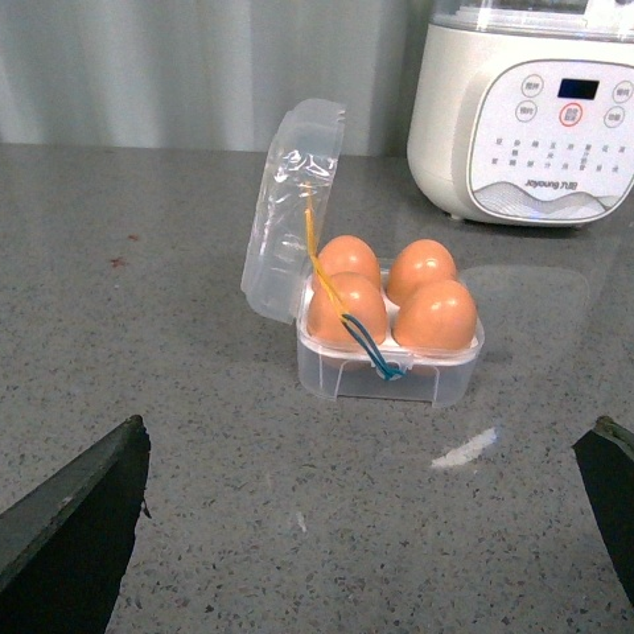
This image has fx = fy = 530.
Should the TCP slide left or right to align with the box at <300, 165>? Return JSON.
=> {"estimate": "left"}
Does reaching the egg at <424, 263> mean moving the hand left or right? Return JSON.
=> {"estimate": "right"}
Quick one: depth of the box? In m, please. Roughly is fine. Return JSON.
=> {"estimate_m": 0.21}
